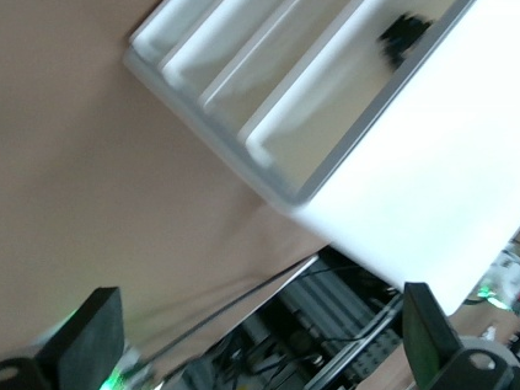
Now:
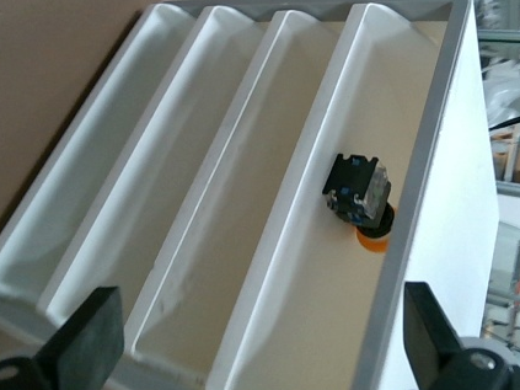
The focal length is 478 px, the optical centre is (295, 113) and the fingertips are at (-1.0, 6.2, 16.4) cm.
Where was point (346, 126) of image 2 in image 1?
out of view
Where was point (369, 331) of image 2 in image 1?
[351, 129]
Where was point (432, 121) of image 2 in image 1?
out of view
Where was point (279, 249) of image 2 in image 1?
[319, 62]
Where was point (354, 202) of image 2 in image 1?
[400, 53]
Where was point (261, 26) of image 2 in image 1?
out of view
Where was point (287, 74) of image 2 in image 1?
out of view
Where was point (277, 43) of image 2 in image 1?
out of view
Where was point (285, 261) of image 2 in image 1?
[329, 75]
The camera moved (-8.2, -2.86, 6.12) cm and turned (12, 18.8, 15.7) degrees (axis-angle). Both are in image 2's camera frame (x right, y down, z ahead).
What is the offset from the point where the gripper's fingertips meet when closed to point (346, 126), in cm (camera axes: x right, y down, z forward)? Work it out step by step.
Match in image 1: out of view, so can't triangulate
Depth ≈ 31.5 cm
Right of the camera = (x - centre x) × depth / focal length = (346 - 295) × 31.5 / 478 = 3.4 cm
Down from the camera = (y - centre y) × depth / focal length = (126 - 113) × 31.5 / 478 = 0.9 cm
From the fingertips = (right, down, depth) - fingertips = (3.4, 0.9, 31.5) - (-1.0, 6.2, 16.4) = (4.4, -5.3, 15.1) cm
Would the fingertips close on that exact spot? no
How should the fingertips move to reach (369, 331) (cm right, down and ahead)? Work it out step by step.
Match in image 1: (351, 129)
Lens distortion: small
With the camera's turn undone = (351, 129) rotated by (-12, -18.8, -15.7) degrees = (210, 238)
Disparity in x = 210 - 369 = -159 px
Pixels from centre = 210 - 295 = -85 px
Depth = (focal length × move right - pixels from centre × move ahead) / disparity = (478 × (-8.2) - (-85) × 6.12) / (-159) = (-3919.6 - (-520.2)) / (-159) = -3399.4 / (-159) = 21.4 cm
Right of the camera = (x - centre x) × depth / focal length = (369 - 295) × 21.4 / 478 = 3.3 cm
Down from the camera = (y - centre y) × depth / focal length = (331 - 113) × 21.4 / 478 = 9.8 cm
From the fingertips = (right, down, depth) - fingertips = (3.3, 9.8, 21.4) - (-1.0, 6.2, 16.4) = (4.3, 3.6, 5.0) cm
Would the fingertips close on that exact spot? no
